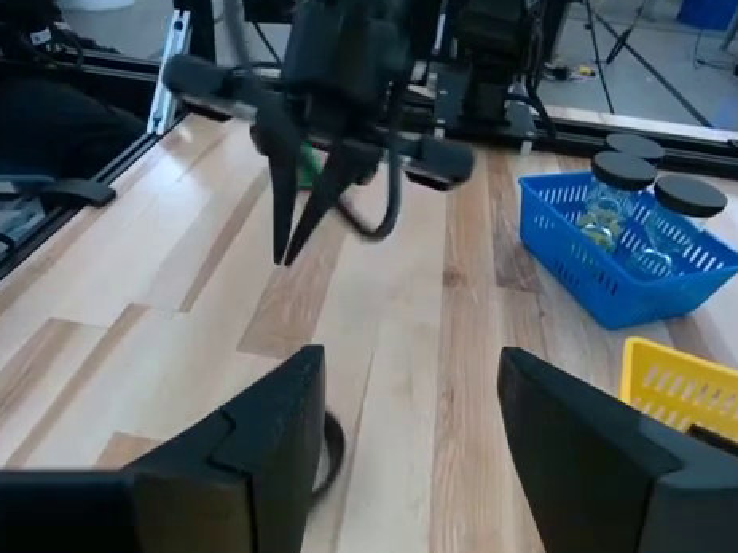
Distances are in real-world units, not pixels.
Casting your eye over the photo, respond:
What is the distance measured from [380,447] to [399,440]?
0.01 meters

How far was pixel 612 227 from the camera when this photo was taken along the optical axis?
422 mm

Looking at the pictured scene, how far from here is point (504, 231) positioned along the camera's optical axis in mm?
492

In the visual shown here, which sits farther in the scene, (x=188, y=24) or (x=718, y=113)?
(x=718, y=113)

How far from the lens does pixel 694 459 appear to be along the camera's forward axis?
0.06m

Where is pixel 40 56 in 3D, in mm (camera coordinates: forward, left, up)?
(659, 422, 283)

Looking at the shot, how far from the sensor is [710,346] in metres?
0.39

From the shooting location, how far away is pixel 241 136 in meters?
0.60

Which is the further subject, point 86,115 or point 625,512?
point 86,115

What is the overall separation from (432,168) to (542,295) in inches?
6.69

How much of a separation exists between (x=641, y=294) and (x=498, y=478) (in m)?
0.17

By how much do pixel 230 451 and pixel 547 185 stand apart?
446 mm

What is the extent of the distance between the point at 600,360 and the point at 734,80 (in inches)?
184.31

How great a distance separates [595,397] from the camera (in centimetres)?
8.1

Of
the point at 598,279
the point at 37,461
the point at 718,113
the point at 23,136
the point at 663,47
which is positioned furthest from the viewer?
the point at 663,47

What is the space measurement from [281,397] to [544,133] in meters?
0.64

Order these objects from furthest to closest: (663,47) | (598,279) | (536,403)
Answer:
(663,47) → (598,279) → (536,403)

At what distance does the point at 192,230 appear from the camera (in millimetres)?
442

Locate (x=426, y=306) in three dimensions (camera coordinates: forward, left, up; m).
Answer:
(0.395, -0.044, -0.023)

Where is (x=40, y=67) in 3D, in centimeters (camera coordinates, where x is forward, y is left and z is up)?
(66.2, 42.4, 26.9)

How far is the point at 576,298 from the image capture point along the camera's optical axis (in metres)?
0.42

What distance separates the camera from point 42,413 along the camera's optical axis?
29.0cm

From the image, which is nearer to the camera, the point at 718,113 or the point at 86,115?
the point at 86,115
